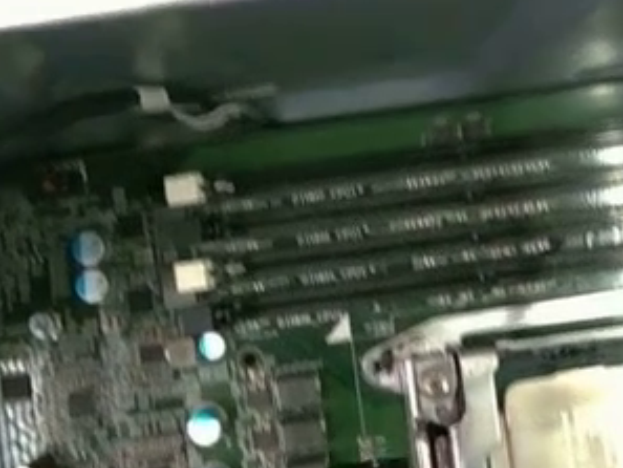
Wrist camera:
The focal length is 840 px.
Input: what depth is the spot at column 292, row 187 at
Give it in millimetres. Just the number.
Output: 209
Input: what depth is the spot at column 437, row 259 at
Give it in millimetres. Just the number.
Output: 210
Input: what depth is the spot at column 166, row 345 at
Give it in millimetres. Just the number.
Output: 208
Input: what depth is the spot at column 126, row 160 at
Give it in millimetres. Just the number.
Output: 210
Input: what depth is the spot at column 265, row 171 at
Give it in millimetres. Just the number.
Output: 210
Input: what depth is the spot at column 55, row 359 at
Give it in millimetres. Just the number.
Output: 211
